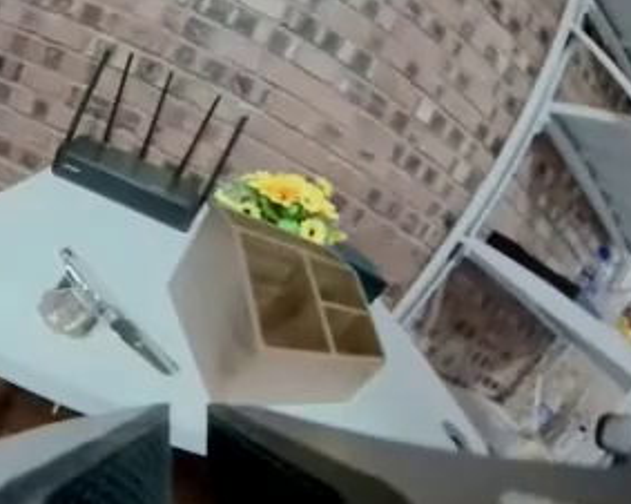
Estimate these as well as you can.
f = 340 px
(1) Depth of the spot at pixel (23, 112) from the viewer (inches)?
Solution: Roughly 19.7 in.
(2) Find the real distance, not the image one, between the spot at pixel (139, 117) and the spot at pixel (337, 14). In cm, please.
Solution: Roughly 48.4 cm.
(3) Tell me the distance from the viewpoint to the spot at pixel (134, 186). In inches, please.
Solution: Roughly 17.2 in.
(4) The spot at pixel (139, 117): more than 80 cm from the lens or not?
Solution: No.
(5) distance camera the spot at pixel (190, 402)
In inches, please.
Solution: Roughly 9.3 in.
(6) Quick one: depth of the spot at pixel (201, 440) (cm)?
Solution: Roughly 22.3 cm.
